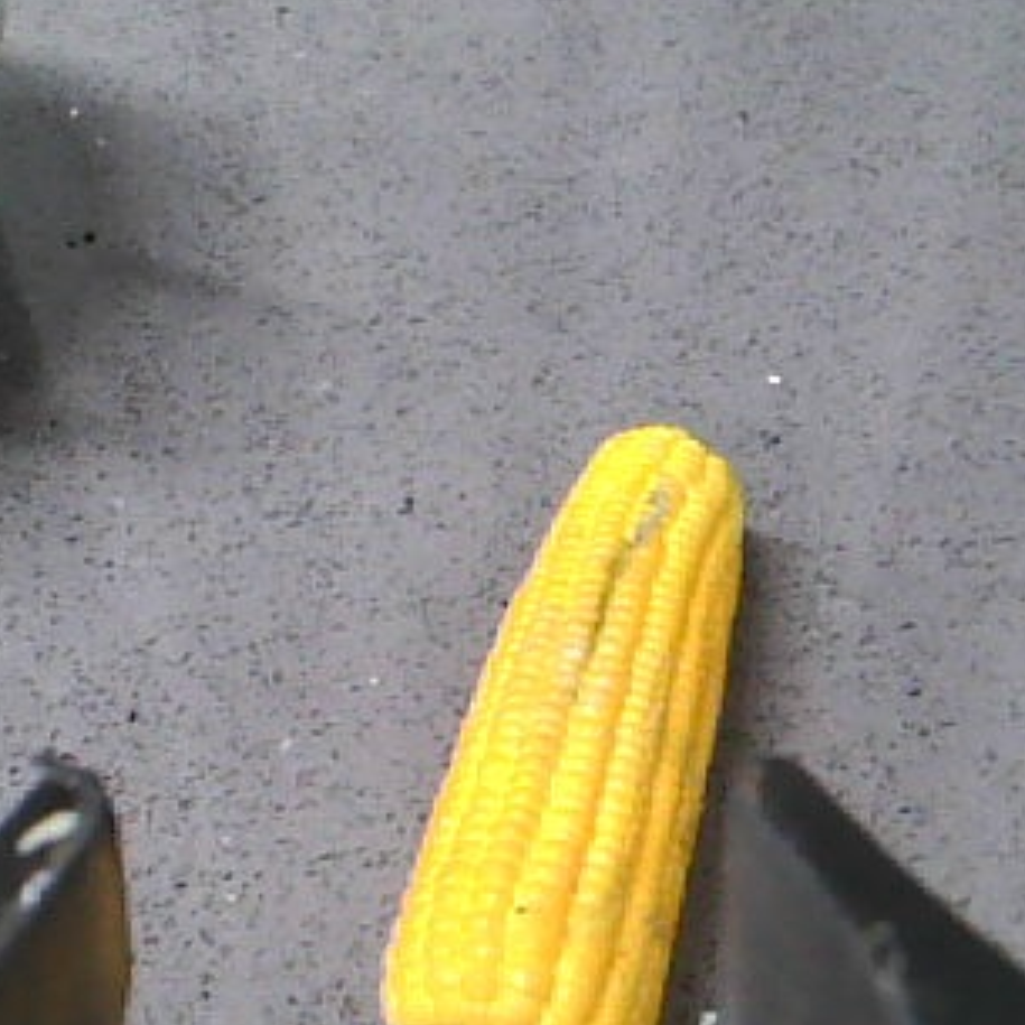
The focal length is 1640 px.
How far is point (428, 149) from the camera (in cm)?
52.1
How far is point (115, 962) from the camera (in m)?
0.11
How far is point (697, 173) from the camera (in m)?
0.51
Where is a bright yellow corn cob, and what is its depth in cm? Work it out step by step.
Pixel: (546, 898)
Edge pixels: (455, 755), (702, 804)
Apparent size = √((702 − 455)² + (804 − 755)²) = 252 px
Real size ≈ 4.7 cm
Distance from the camera = focal length × real size ÷ apparent size = 1640 × 4.7 ÷ 252 = 30.6 cm
